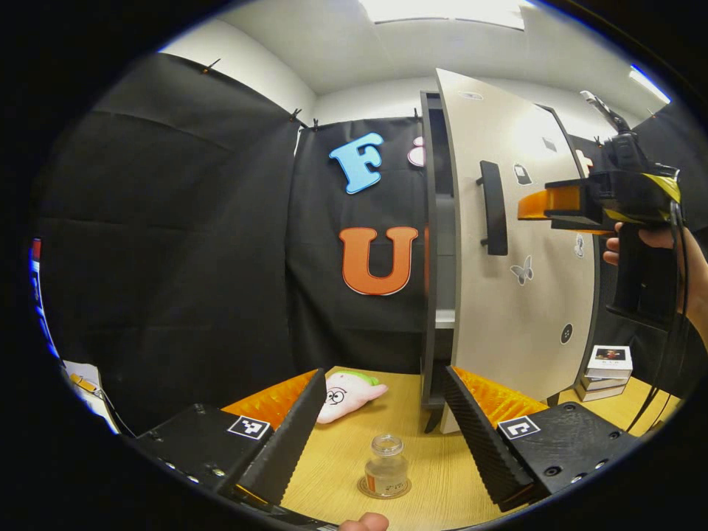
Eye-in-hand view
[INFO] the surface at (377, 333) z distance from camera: 86.9 centimeters
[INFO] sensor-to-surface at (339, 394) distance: 50.4 centimeters
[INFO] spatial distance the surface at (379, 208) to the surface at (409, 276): 33.3 centimeters
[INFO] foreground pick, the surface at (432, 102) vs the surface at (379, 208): the surface at (432, 102)
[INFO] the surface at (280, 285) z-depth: 92.4 centimeters
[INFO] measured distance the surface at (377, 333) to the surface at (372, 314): 8.8 centimeters
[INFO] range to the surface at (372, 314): 88.0 centimeters
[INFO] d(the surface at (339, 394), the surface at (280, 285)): 55.8 centimeters
